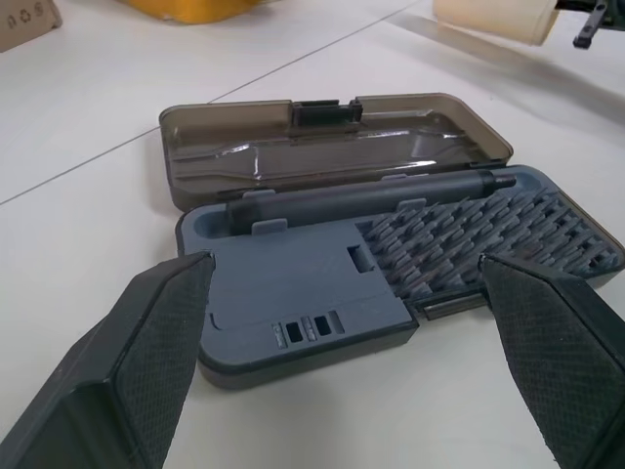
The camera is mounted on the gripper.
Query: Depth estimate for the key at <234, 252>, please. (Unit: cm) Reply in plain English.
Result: I don't see any key in this image.
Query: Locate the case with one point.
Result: <321, 284>
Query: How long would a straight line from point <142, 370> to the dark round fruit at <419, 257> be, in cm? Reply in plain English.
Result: This image doesn't seem to have a dark round fruit in it.
